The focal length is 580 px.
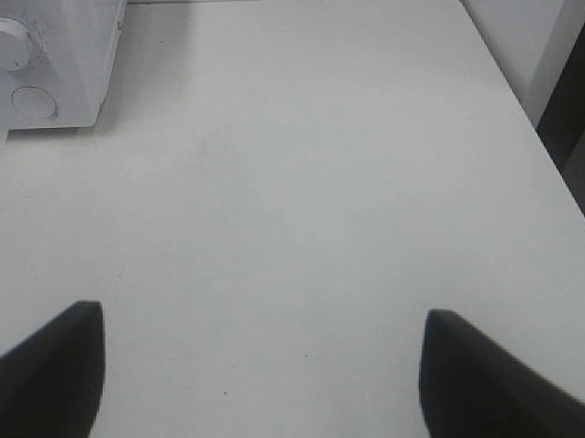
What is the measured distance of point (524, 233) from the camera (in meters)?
0.448

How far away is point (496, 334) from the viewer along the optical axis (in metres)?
0.390

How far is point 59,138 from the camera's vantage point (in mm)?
520

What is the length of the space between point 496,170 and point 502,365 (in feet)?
1.384

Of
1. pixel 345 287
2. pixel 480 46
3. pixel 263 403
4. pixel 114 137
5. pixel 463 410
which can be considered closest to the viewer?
pixel 463 410

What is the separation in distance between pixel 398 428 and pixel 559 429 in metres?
0.285

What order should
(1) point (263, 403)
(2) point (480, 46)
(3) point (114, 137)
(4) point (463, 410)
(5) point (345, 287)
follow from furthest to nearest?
(2) point (480, 46) → (3) point (114, 137) → (5) point (345, 287) → (1) point (263, 403) → (4) point (463, 410)

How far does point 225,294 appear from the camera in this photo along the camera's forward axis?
1.342 feet

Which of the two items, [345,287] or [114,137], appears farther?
[114,137]

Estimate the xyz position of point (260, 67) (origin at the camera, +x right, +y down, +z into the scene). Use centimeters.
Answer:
(-3.3, -15.7, 58.8)

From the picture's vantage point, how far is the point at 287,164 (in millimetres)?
496

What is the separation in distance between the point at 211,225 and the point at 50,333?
1.162ft

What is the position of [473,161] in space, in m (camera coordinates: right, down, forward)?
(0.154, -0.049, 0.498)

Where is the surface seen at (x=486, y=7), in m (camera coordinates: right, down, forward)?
(0.213, -0.233, 0.640)

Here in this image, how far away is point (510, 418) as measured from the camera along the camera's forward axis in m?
0.090

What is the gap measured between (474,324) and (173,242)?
22.3 centimetres

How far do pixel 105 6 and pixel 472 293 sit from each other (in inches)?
16.76

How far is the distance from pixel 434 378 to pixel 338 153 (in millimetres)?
398

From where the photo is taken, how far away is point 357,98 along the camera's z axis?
21.86 inches

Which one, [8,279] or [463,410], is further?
[8,279]

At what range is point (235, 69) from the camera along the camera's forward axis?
1.920ft

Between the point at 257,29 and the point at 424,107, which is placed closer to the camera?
the point at 424,107

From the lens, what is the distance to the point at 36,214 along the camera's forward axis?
0.458 m
